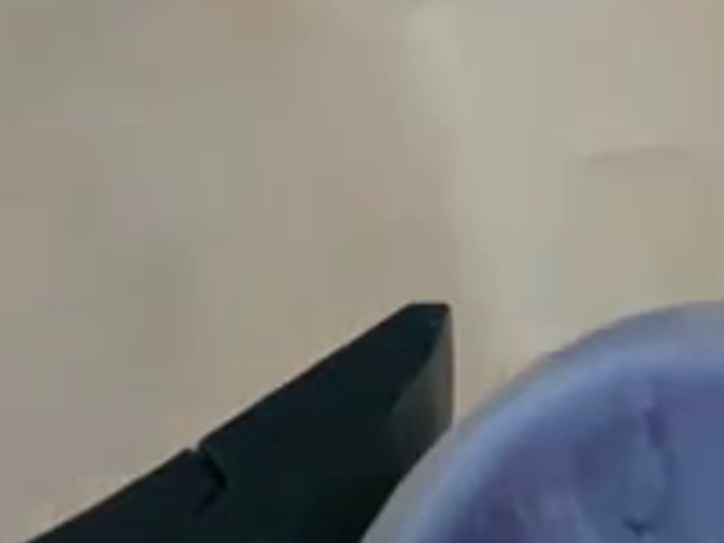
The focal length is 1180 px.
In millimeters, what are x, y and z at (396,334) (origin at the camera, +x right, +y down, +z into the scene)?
(3, 5, 100)

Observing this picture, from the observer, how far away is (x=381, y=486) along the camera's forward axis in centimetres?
8.3

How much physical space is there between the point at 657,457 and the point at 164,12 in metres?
0.396

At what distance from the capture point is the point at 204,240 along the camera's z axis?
0.358 m

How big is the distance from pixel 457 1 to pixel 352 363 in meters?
0.369

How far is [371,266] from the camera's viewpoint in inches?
13.71

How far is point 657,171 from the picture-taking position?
371mm

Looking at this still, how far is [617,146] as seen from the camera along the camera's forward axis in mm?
380

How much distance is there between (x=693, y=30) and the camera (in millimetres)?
426

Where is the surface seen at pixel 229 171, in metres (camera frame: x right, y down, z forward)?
(-0.039, -0.032, 0.378)

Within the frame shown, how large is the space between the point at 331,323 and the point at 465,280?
0.132 ft

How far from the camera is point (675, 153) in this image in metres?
0.378

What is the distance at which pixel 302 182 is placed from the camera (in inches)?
14.73

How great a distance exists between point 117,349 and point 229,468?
260 mm

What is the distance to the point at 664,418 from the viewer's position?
7.1 centimetres

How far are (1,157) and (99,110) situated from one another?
34mm

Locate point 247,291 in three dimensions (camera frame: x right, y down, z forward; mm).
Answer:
(-30, 5, 343)

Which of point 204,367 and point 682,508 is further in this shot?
point 204,367
